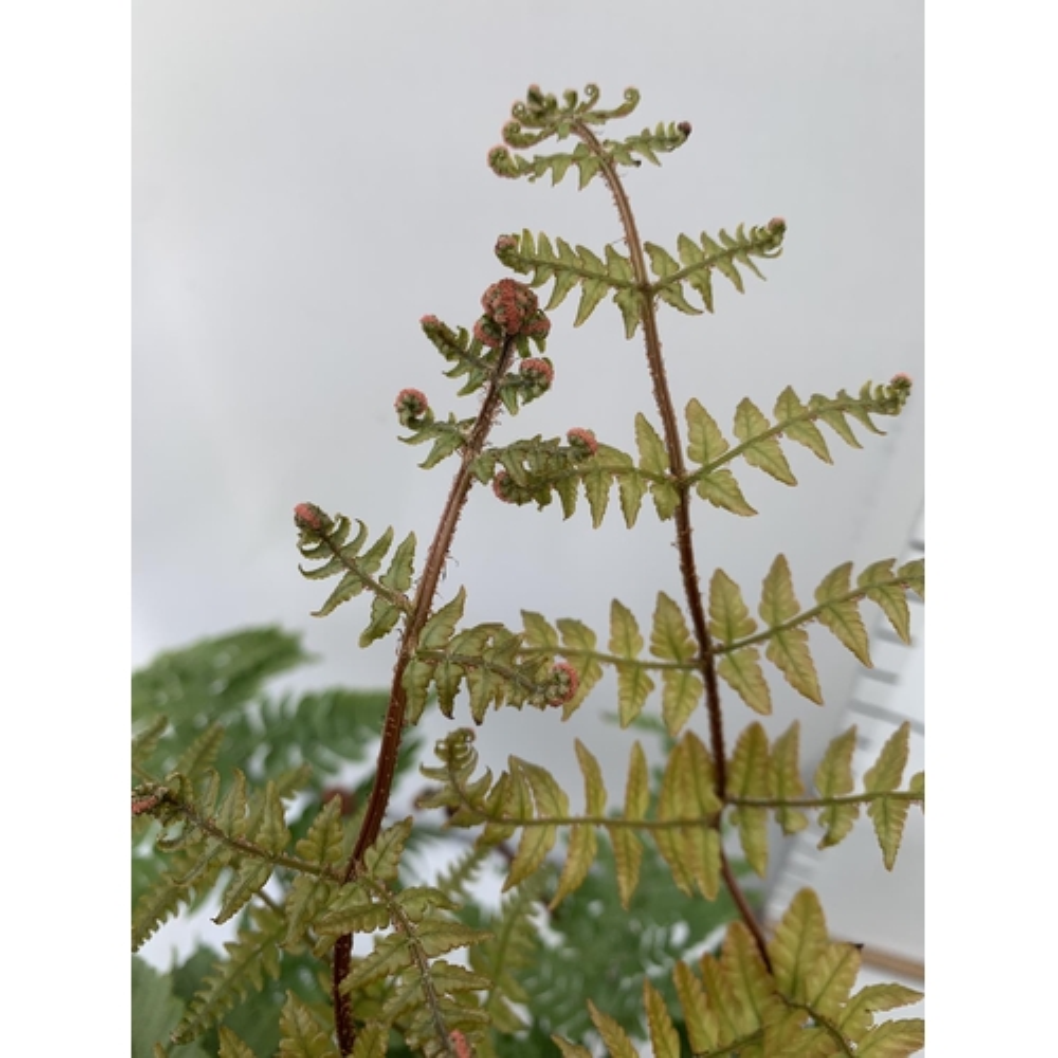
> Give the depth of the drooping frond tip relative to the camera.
Around 40.3 cm
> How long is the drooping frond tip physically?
Around 5.3 cm
